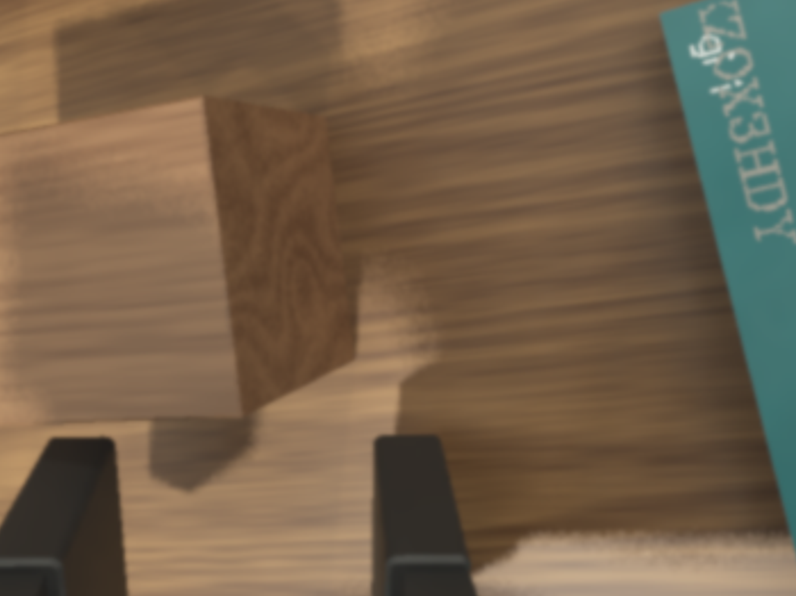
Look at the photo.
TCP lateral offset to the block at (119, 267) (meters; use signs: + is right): -0.012
